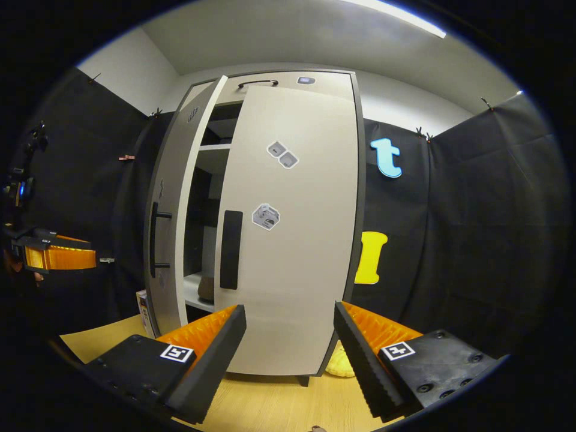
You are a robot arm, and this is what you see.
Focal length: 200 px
The camera depth at the pale shoe cabinet at (297, 228) is 371 mm.
Looking through the camera, the spot at (285, 99) is about 377 mm away.
The range from the camera to the spot at (312, 192) is 376 mm.
In this photo, of the spot at (382, 209) and the spot at (282, 158), the one closer to the camera is the spot at (282, 158).
Along the camera's viewing axis, the spot at (383, 137) is 1077 mm out.
